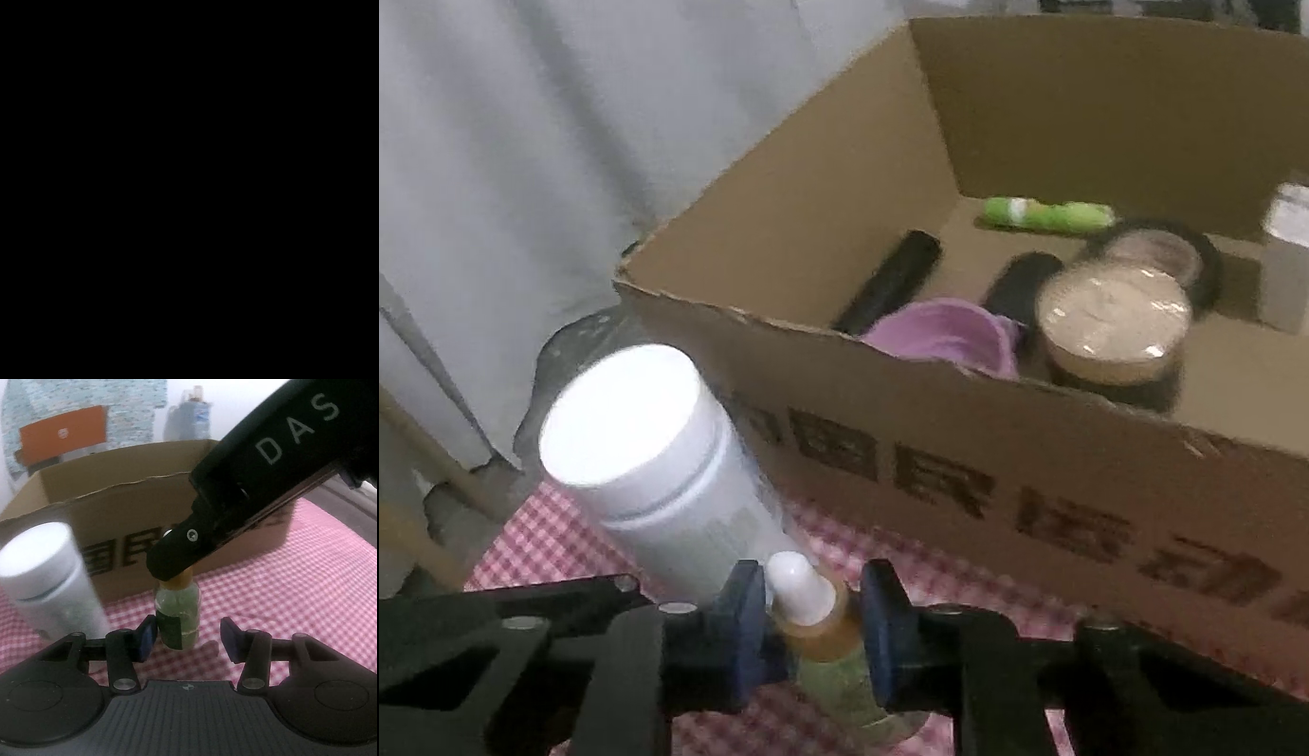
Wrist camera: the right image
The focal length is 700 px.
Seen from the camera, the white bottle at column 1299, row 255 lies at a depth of 24 cm.
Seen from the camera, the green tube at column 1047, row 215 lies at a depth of 33 cm.
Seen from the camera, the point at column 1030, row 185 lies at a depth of 35 cm.
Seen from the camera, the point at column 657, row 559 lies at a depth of 19 cm.
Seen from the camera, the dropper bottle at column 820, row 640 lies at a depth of 13 cm.
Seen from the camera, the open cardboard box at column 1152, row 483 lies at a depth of 14 cm.
